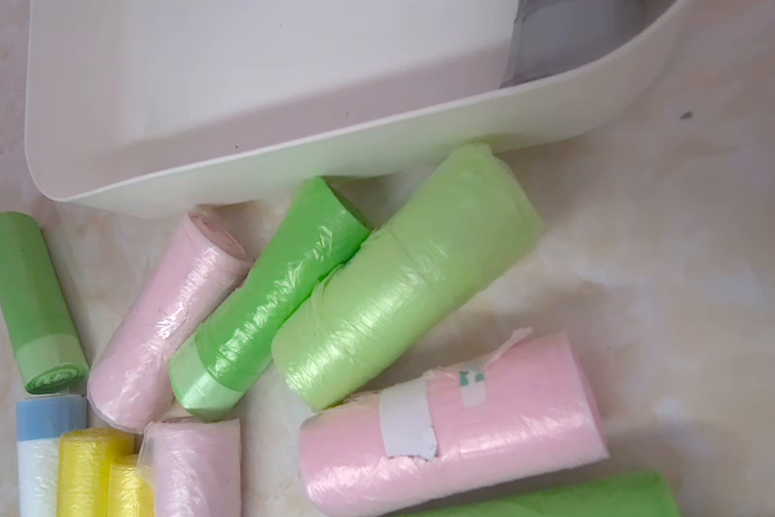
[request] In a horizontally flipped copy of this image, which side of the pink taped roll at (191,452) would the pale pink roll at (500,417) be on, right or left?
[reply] Left
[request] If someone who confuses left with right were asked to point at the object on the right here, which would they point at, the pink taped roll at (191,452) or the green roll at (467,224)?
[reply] The pink taped roll
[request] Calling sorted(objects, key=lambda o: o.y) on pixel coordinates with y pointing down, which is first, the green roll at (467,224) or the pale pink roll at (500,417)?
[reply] The green roll
